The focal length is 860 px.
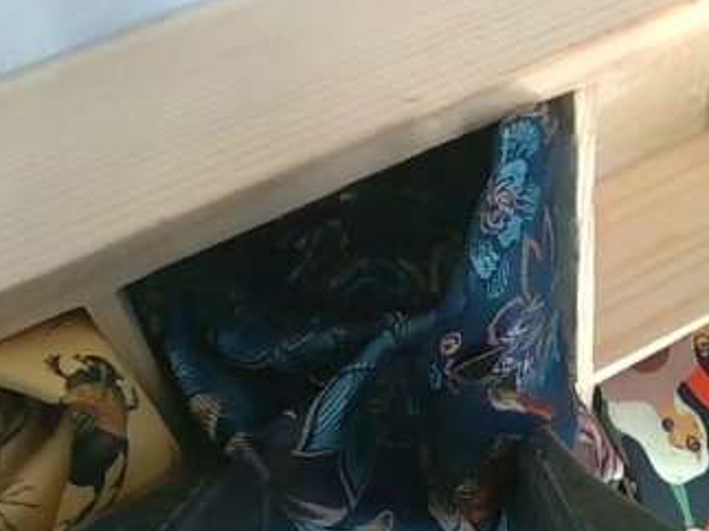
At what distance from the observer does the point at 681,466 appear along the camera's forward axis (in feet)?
0.537

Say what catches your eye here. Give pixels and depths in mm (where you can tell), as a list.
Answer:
- dark floral tie [369, 378]
- wooden box [369, 71]: 121 mm

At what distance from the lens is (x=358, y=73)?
0.121 m

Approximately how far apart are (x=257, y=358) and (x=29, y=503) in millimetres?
34

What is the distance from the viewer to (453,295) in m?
0.113

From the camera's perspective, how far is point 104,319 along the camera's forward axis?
0.113 m

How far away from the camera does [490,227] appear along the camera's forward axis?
0.369 ft

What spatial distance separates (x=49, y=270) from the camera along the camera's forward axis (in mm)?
105

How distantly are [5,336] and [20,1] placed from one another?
0.057 metres

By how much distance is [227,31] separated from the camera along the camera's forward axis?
0.452ft

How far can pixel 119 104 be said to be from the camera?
12.9cm

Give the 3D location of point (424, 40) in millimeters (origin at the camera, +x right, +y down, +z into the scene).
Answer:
(10, -32, 123)

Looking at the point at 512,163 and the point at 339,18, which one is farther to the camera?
the point at 339,18

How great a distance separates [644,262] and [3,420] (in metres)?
0.122

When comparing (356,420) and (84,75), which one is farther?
(84,75)

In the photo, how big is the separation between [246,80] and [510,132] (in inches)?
1.54

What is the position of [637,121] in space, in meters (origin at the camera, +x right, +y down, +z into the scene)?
(0.062, -0.031, 0.185)

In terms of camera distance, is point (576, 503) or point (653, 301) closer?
point (576, 503)
